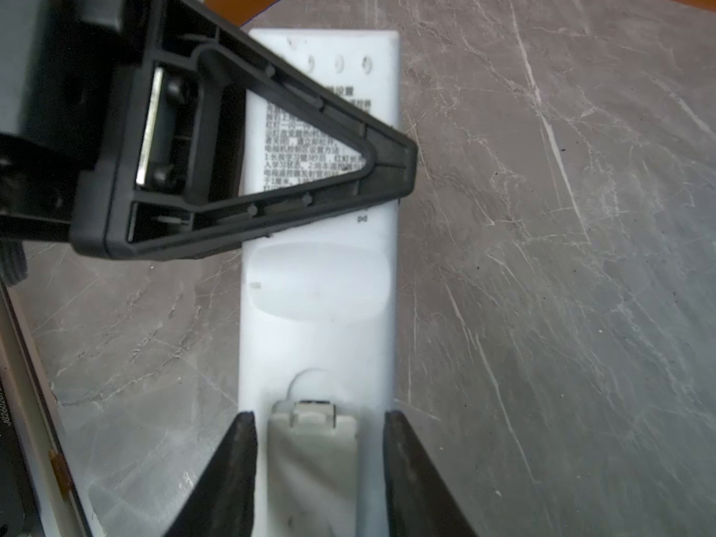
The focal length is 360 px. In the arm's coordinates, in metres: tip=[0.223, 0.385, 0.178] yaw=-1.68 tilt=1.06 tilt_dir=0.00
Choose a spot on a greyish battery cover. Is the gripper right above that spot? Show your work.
Greyish battery cover: pixel (312, 446)
Where the gripper would land: (320, 429)
Gap right in the picture: about -0.003 m
Gap up in the picture: about -0.004 m
Picture right, in the arm's axes = (cos(yaw), sin(yaw)) = (cos(-1.68), sin(-1.68)) = (-0.109, -0.994)
Picture up, in the arm's axes = (-sin(yaw), cos(yaw)) = (0.994, -0.109)
Move = gap right * picture right + gap up * picture up = -0.003 * (-0.109, -0.994) + (-0.004) * (0.994, -0.109) = (-0.004, 0.003) m
Target = tip + move = (0.223, 0.385) + (-0.004, 0.003) = (0.219, 0.388) m
Length of the move = sqrt((-0.004)^2 + 0.003^2) = 0.005 m
Lined up (within 0.02 m)? 0.005 < 0.02, so yes
